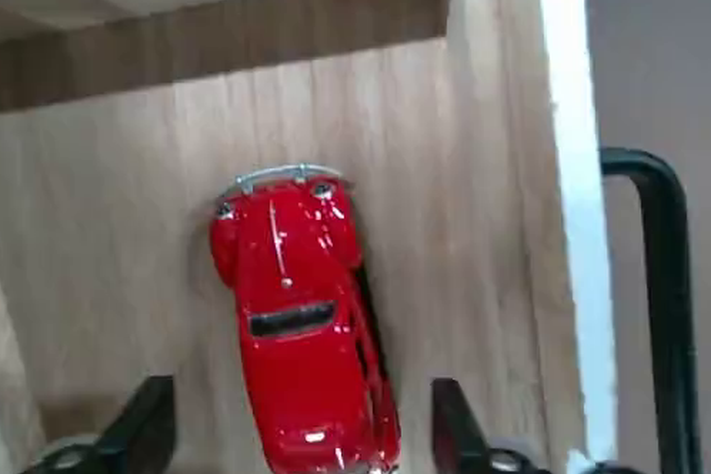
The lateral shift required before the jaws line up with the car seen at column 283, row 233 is 0.8 cm to the left.
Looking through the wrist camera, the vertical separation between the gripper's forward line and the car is 4.3 cm up.
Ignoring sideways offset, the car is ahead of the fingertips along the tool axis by 2.4 cm.
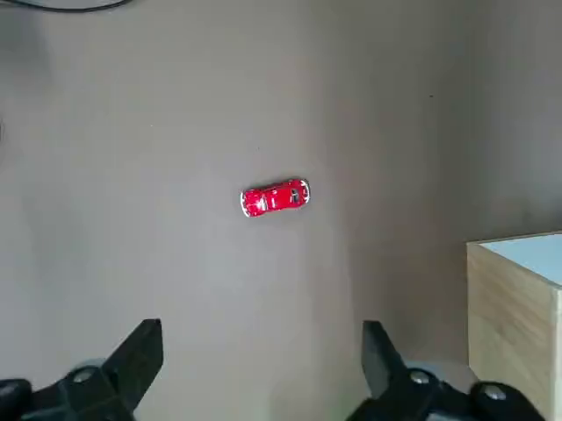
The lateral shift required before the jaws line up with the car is 1.7 cm to the right.
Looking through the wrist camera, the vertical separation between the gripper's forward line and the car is 3.4 cm up.
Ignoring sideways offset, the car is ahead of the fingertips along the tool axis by 42.9 cm.
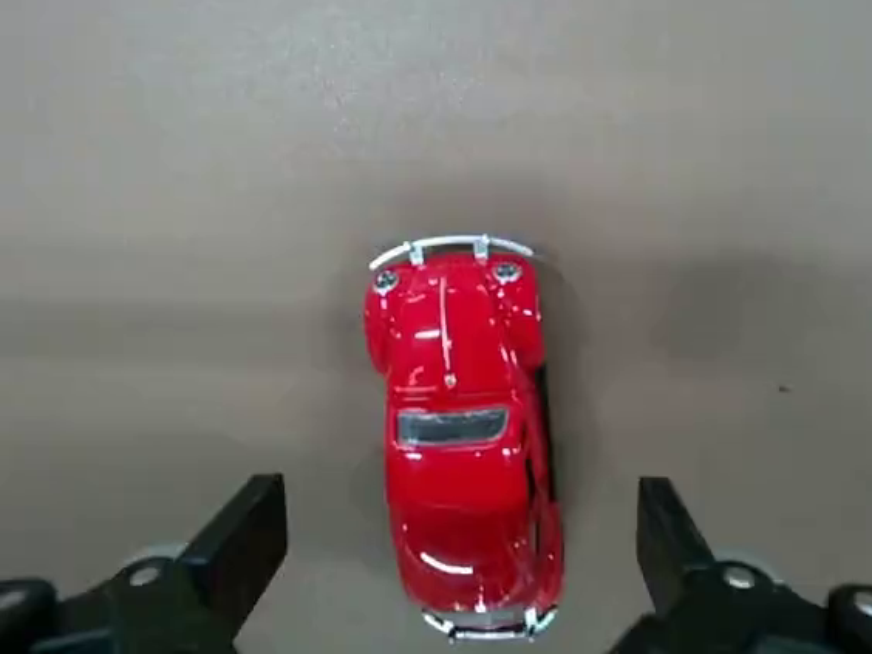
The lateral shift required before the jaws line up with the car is 0.3 cm to the left.
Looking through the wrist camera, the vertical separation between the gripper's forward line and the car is 4.9 cm up.
